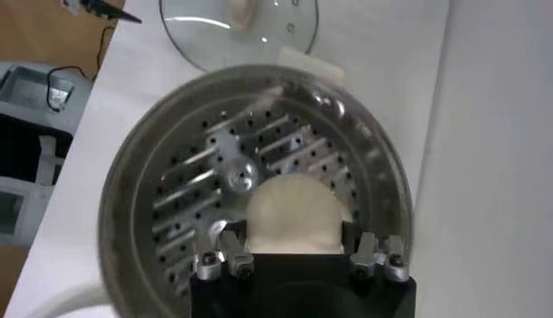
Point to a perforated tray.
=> (199, 182)
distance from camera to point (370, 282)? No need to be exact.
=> Maybe 15 centimeters.
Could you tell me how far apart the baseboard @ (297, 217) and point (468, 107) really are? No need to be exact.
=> I'd need a view that shows the baseboard, and this one doesn't.
